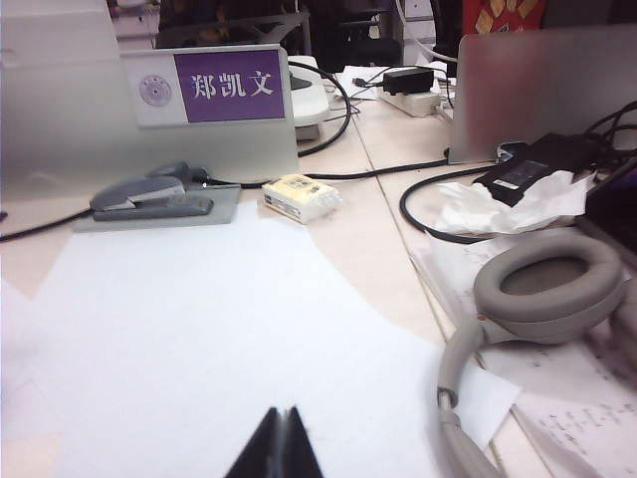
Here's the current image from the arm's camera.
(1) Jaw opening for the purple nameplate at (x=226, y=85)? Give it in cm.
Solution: 7.8
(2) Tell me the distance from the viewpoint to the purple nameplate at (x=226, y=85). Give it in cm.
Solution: 53.9
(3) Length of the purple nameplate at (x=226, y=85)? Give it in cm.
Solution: 11.9
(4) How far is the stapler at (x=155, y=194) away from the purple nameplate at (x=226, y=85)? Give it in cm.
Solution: 15.4
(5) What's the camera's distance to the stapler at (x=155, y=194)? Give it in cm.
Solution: 52.2
